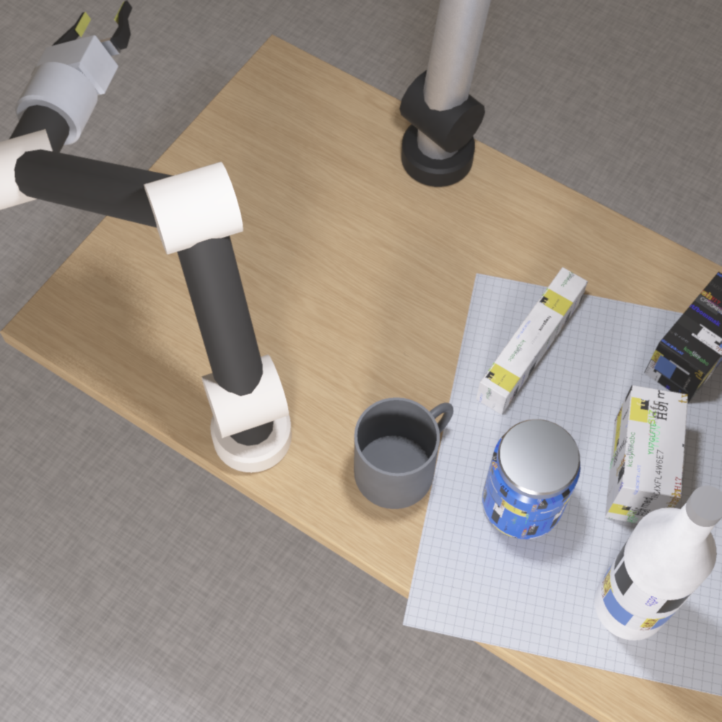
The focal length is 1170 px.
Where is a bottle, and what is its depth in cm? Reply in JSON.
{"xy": [660, 566], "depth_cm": 103.2}
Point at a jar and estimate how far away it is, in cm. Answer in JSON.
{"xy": [531, 479], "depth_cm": 114.7}
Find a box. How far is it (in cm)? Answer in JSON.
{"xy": [531, 341], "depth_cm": 131.4}
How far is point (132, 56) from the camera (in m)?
2.422
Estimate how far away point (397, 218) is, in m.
1.445
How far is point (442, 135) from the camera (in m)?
1.371
